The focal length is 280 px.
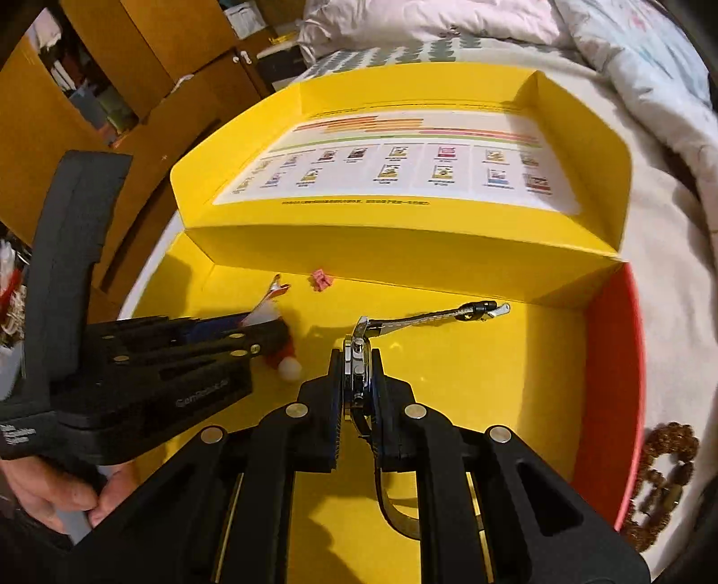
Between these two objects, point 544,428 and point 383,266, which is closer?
point 544,428

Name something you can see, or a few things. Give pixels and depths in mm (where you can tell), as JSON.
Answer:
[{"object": "silver wristwatch", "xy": [359, 359], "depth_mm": 108}, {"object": "brown bead bracelet", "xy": [664, 468]}]

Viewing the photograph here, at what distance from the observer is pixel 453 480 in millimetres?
47

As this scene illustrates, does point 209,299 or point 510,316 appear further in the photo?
point 209,299

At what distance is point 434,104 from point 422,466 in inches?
13.01

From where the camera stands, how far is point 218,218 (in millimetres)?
198

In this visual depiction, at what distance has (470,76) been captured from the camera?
0.764 feet

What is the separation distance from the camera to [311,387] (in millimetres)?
88

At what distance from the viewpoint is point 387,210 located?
14.8 centimetres

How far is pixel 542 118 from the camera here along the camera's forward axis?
19.6 centimetres

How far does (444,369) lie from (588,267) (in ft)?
0.32

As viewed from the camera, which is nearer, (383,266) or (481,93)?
(383,266)

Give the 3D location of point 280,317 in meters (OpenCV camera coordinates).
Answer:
(-0.049, 0.019, 0.178)

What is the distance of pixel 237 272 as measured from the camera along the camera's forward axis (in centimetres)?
23.5

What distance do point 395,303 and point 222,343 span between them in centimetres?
10.5

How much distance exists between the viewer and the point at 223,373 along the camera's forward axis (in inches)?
3.41

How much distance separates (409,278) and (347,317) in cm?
4.6

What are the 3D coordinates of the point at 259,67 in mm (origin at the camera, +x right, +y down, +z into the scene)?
(-496, -1147, 1041)
